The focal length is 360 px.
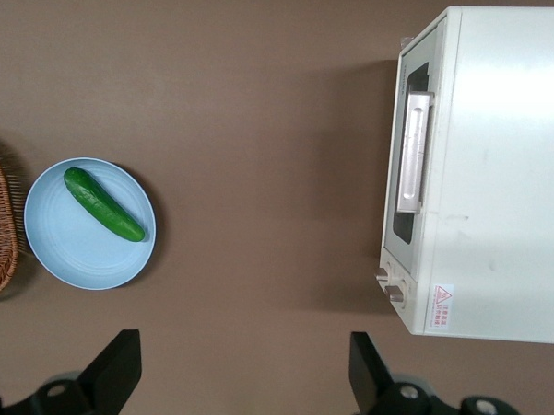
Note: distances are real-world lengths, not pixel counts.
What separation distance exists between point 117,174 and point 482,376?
0.733m

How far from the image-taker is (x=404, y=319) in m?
0.438

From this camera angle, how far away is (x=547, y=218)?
0.379 meters

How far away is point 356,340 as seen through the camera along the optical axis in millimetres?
130

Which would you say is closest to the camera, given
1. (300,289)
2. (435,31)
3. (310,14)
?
(435,31)

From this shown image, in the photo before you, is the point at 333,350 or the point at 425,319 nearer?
the point at 425,319

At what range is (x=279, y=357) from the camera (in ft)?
2.107

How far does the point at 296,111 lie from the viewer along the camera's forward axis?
1.886 feet

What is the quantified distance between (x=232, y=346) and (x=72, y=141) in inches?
17.86

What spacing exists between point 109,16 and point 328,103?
0.376m

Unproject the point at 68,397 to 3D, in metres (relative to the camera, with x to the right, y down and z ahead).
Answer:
(-0.054, 0.050, 0.090)

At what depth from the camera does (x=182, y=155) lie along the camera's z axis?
0.591 m

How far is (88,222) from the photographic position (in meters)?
0.605

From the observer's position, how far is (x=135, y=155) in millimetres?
593

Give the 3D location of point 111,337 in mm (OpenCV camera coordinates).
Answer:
(-306, 240, 646)

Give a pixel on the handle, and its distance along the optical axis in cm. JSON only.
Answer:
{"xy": [413, 154], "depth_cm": 39.3}

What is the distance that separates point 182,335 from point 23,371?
321mm

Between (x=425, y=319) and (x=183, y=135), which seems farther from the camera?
(x=183, y=135)
